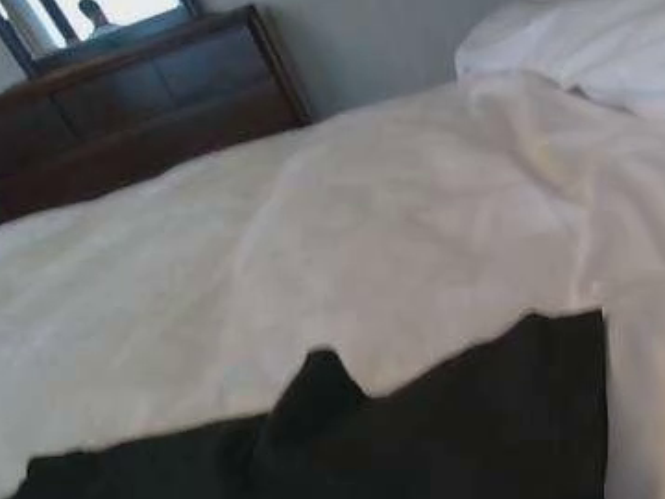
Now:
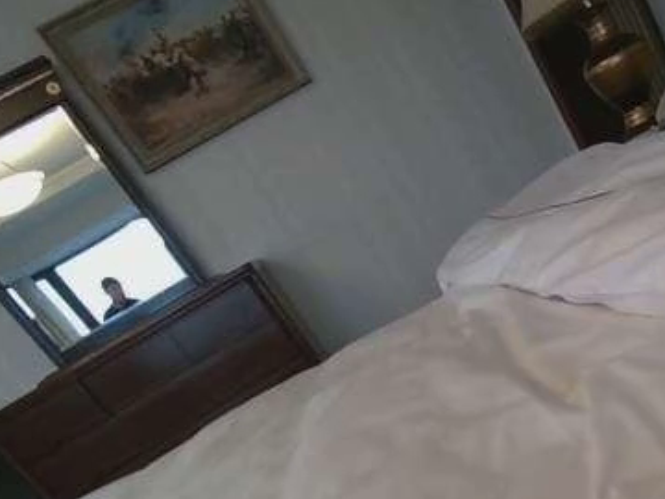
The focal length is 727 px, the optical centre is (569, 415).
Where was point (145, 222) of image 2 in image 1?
out of view
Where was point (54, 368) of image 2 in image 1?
[23, 76]
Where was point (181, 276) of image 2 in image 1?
[176, 4]
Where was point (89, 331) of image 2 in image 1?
[66, 44]
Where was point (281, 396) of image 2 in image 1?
[263, 149]
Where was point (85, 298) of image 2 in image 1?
[65, 9]
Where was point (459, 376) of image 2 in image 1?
[454, 150]
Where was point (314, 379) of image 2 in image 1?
[300, 137]
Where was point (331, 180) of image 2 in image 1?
out of view
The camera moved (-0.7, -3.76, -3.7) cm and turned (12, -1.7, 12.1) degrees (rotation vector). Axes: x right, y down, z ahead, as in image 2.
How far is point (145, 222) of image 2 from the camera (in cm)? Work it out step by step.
Same point in image 1: out of view, so can't triangulate
Depth by eye ~ 297.7 cm
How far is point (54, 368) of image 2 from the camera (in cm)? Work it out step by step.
Same point in image 1: (23, 76)
Lens distortion: small
With the camera's turn undone = (23, 76) rotated by (-12, 1.7, -12.1) degrees = (45, 358)
Shift in y = 358 - 368 = -10 px
Pixels from centre = 358 - 415 = -57 px
Depth = (focal length * move down - pixels from centre * move ahead) / shift = (727 * (-3.76) - (-57) * (-3.7)) / (-10) = (-2733.52 - 210.9) / (-10) = -2944.42 / (-10) = 294.4 cm
